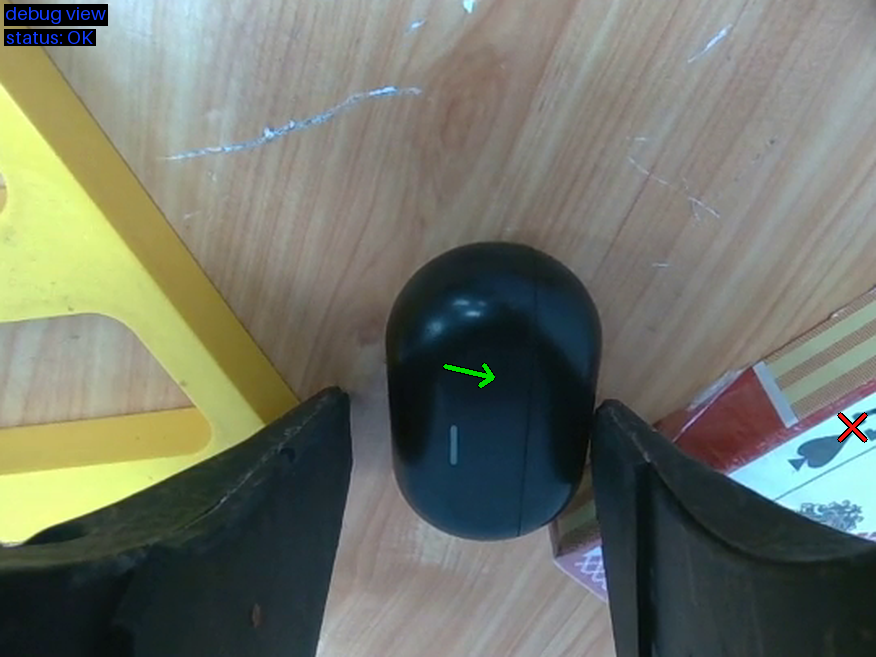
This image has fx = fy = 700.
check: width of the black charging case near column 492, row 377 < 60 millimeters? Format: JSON {"value": true}
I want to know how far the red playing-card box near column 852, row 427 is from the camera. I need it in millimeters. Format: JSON {"value_mm": 134}
